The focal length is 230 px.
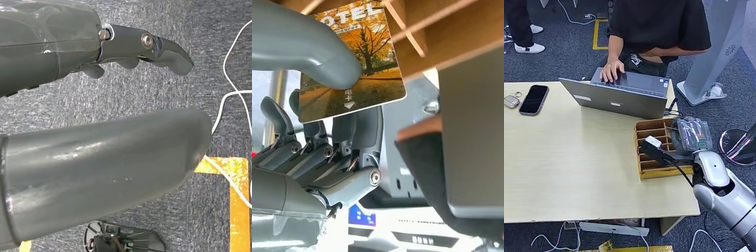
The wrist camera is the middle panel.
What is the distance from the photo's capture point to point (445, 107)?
0.640ft

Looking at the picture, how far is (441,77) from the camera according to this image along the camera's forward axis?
206 mm

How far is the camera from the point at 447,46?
17.9 centimetres

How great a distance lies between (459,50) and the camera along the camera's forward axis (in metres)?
0.172

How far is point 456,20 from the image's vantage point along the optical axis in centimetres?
18.1

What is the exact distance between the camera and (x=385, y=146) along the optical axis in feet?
3.617

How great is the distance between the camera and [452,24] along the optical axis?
7.15 inches

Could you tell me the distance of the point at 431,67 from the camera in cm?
18.2
